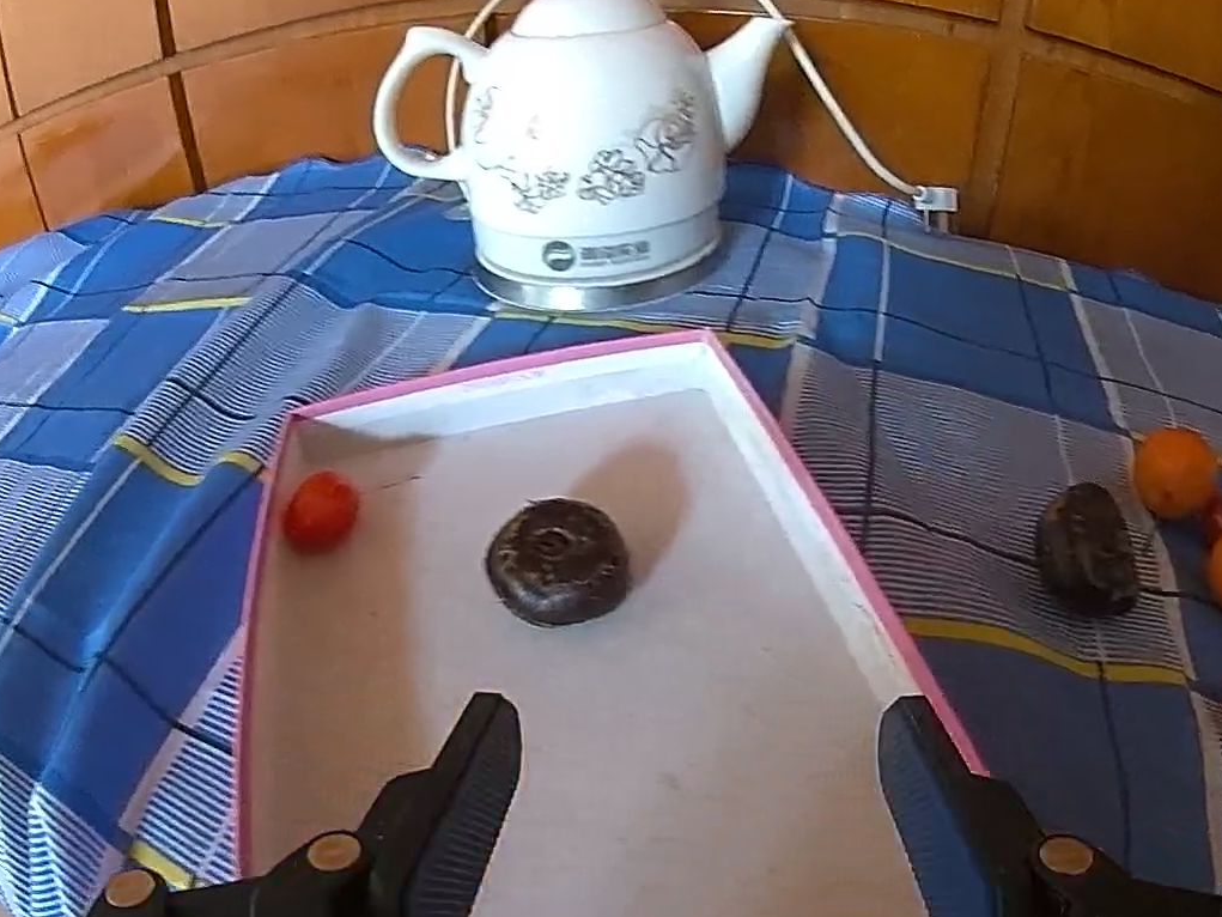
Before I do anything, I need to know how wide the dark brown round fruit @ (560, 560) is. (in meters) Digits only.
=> 0.045
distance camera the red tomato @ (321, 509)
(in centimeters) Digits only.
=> 24.6
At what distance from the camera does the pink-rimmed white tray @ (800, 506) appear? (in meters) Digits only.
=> 0.248
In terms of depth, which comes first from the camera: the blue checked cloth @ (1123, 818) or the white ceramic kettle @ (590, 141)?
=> blue checked cloth
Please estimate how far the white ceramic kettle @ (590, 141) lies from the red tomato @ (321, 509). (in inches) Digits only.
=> 8.4
